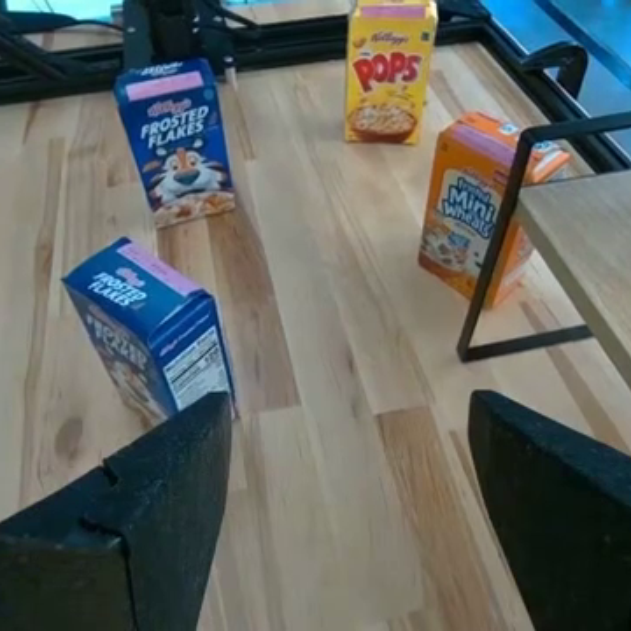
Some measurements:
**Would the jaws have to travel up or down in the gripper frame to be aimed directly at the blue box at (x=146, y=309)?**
down

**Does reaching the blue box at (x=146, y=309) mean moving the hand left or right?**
left

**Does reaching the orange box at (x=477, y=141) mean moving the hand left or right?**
right

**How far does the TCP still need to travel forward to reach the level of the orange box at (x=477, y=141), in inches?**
around 11.0 in

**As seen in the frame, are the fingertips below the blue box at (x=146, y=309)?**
yes

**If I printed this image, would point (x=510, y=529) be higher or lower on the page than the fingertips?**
lower

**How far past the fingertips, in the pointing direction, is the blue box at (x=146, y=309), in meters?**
around 0.164 m

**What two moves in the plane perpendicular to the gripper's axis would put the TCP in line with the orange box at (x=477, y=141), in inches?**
right 3.9 in / up 1.3 in

